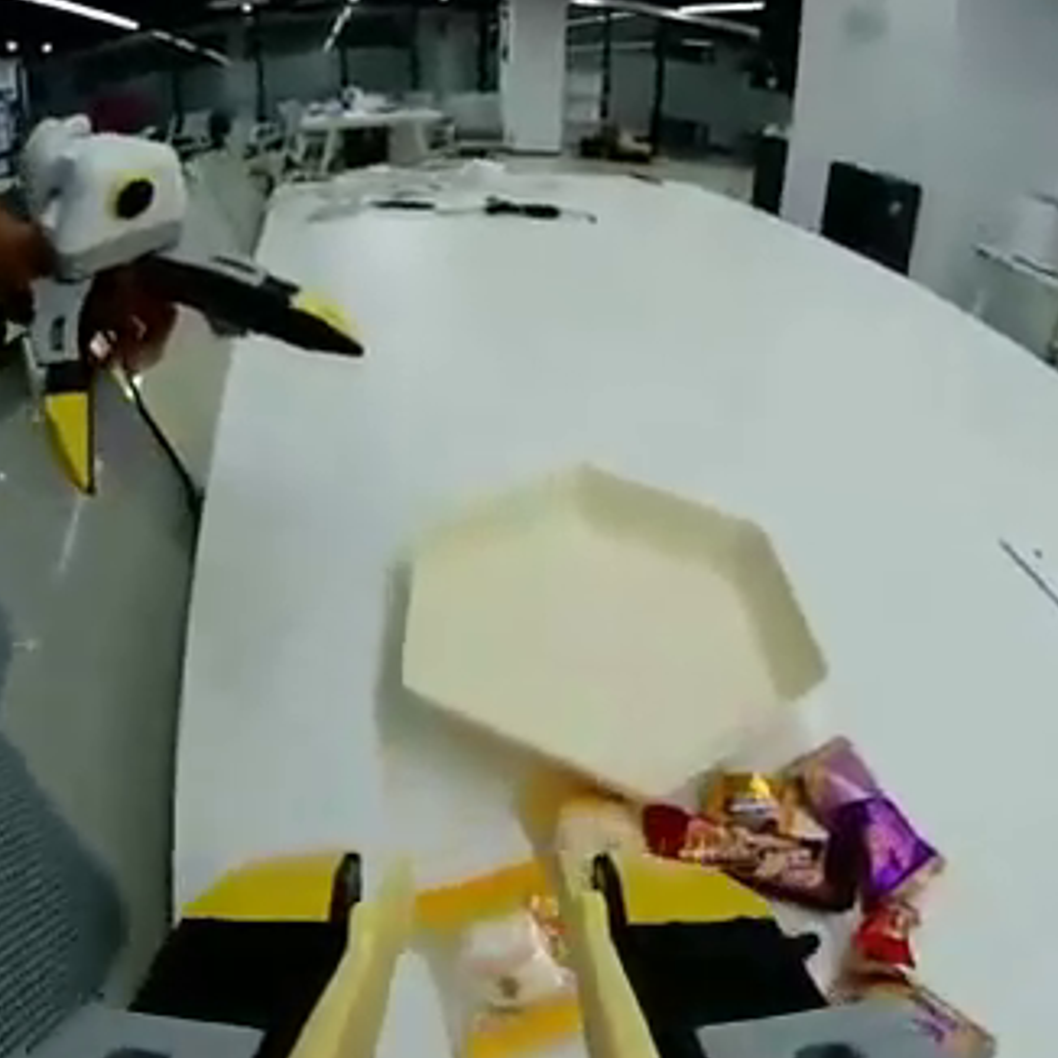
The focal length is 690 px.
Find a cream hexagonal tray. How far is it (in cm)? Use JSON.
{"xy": [605, 621], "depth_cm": 35.7}
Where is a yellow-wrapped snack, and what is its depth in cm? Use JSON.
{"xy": [488, 929], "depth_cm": 21.2}
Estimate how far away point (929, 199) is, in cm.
211.2
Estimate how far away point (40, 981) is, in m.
0.17
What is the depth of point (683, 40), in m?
4.53
